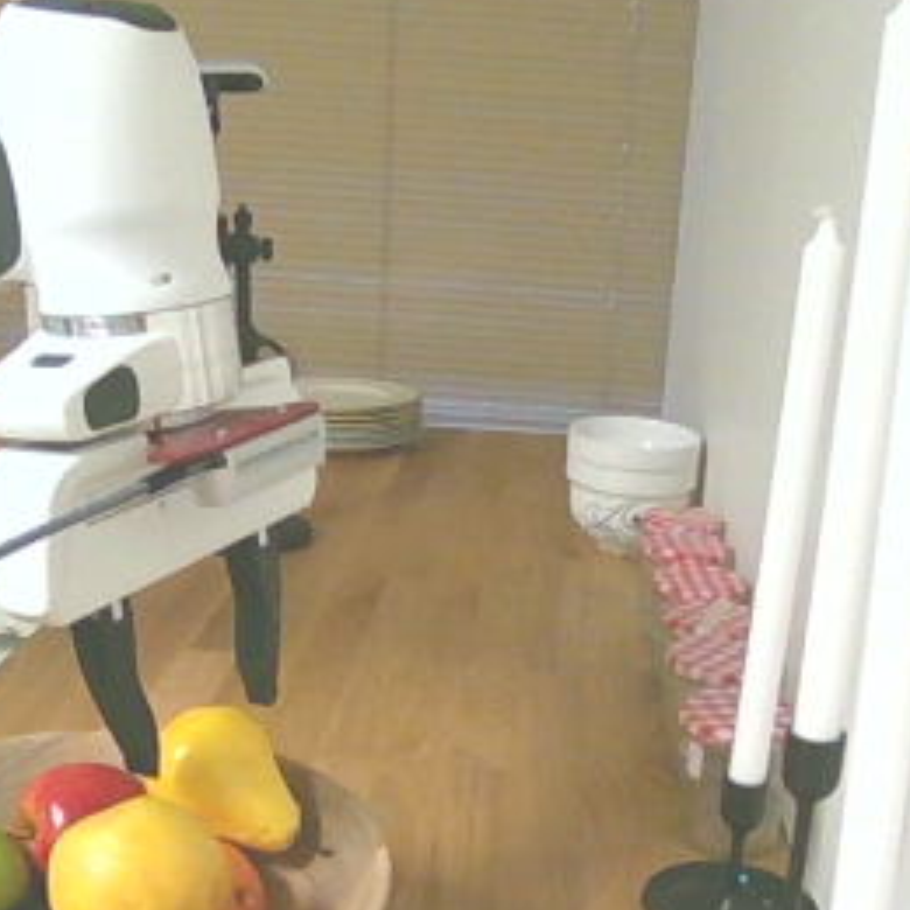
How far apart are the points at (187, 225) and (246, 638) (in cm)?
22.3
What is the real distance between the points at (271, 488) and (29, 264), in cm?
16.1
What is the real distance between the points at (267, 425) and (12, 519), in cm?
15.9
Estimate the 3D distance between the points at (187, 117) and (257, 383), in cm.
14.0
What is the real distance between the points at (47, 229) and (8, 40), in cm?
7.6
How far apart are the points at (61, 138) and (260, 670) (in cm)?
28.4
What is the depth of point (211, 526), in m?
0.664
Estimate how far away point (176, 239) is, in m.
0.592
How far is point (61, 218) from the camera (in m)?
0.580
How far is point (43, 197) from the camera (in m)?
0.579
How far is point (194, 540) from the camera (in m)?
0.654
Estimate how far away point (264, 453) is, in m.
0.691
